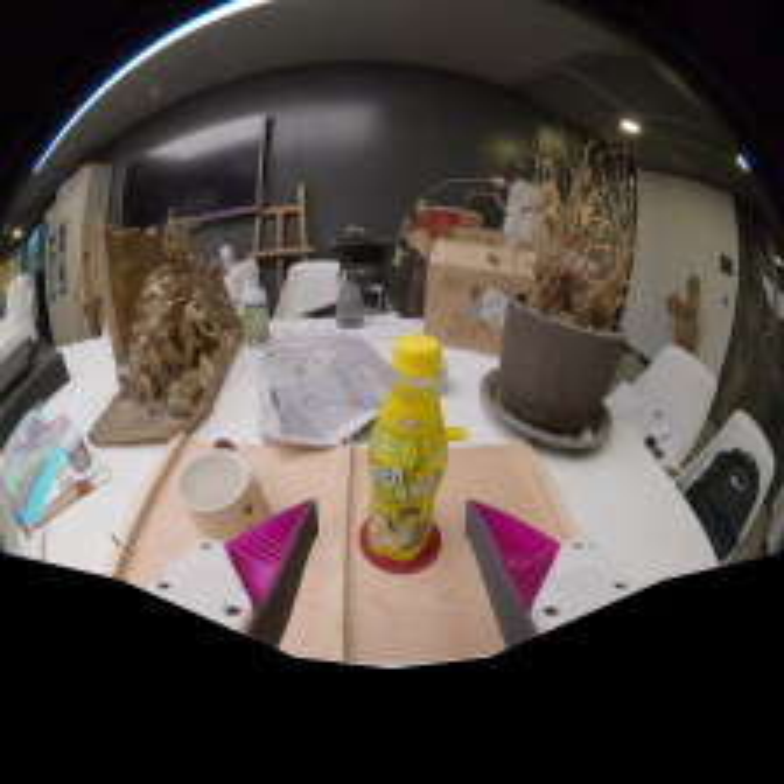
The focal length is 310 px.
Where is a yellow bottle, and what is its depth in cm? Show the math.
Location: (407, 453)
Endpoints: (369, 448), (446, 448)
Size in the image = 446 − 369 = 77 px
Actual size ≈ 5.6 cm
Distance = focal length × actual size / size in the image = 310 × 5.6 / 77 = 22.5 cm
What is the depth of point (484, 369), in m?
0.704
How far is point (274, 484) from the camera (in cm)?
36.8
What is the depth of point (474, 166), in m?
1.959
